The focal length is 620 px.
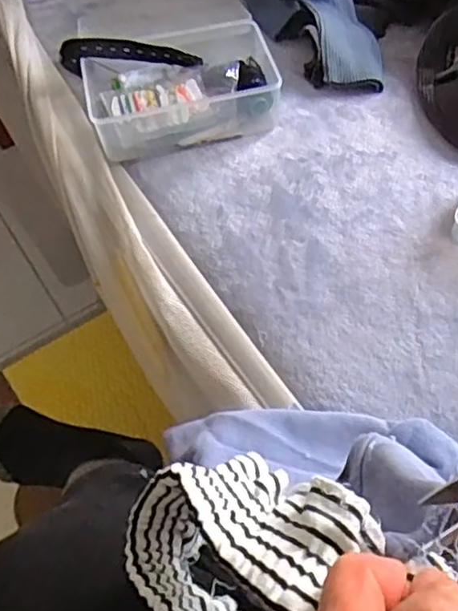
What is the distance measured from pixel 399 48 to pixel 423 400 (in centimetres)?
39.8

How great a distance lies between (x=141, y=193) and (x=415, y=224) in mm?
244

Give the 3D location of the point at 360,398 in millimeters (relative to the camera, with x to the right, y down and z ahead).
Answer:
(96, 67, 456)

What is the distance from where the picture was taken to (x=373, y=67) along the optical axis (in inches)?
23.14

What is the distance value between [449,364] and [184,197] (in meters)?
0.265

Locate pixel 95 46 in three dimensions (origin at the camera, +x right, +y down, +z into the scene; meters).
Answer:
(-0.124, -0.240, 0.569)

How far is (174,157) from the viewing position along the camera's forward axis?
57.3cm

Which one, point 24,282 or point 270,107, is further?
point 24,282

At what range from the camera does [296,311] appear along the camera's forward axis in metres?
0.490

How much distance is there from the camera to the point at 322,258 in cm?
50.4

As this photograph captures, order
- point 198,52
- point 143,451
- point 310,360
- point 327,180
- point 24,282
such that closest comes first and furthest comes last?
point 310,360, point 327,180, point 198,52, point 143,451, point 24,282

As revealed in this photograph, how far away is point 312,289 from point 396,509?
27.4 centimetres

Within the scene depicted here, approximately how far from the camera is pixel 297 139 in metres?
0.567

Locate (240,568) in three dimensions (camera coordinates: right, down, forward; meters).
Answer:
(0.005, 0.087, 0.222)

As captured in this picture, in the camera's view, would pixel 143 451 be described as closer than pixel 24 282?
Yes

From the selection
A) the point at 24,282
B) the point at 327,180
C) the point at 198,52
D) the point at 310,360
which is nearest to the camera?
the point at 310,360

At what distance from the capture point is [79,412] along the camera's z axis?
2.928 ft

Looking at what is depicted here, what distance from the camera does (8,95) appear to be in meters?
0.685

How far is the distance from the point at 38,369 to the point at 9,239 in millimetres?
271

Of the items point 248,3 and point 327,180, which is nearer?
point 327,180

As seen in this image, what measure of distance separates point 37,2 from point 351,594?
2.333ft

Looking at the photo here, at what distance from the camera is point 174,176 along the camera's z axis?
56.3cm

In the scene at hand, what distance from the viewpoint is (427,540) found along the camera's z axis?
19.7cm
